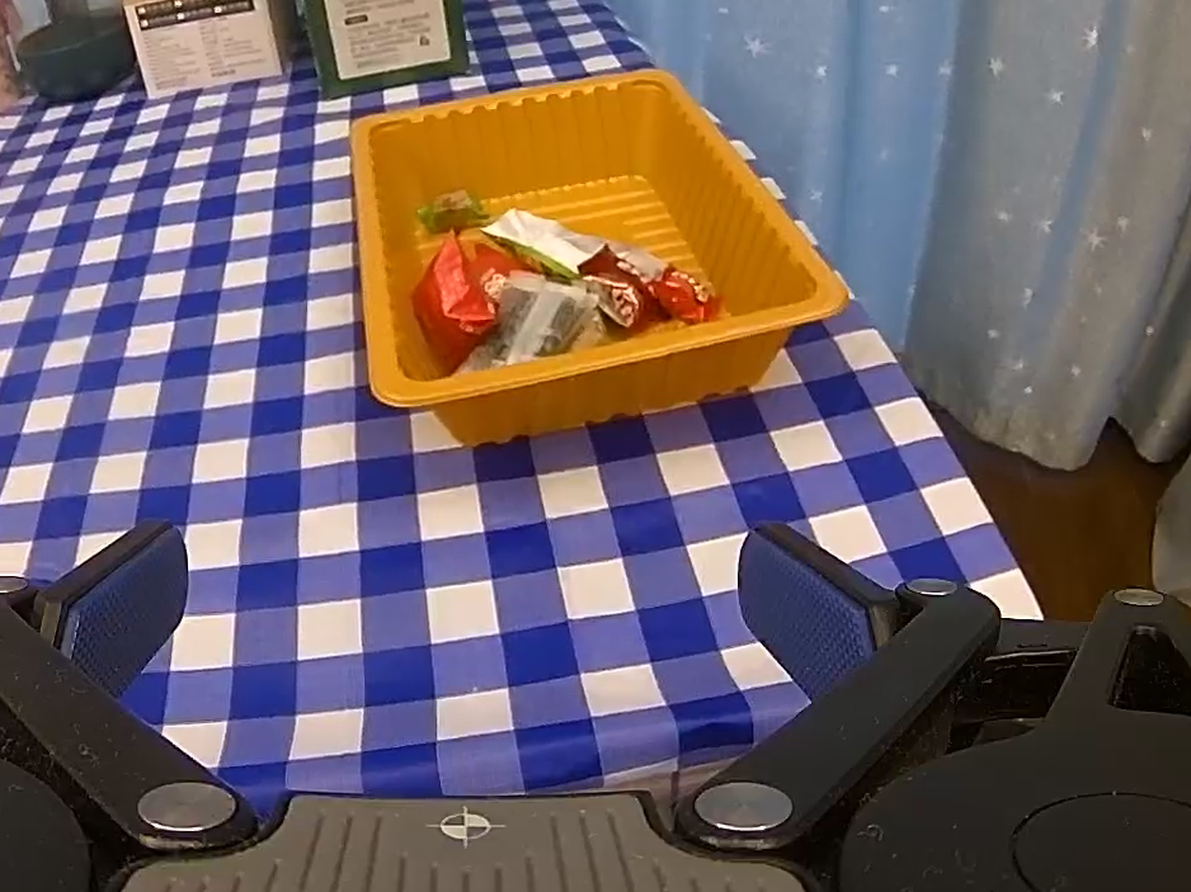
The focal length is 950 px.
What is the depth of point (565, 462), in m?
0.444
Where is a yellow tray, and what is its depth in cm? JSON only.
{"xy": [617, 157], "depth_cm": 62.9}
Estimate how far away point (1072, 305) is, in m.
1.121
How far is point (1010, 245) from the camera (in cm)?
112.8
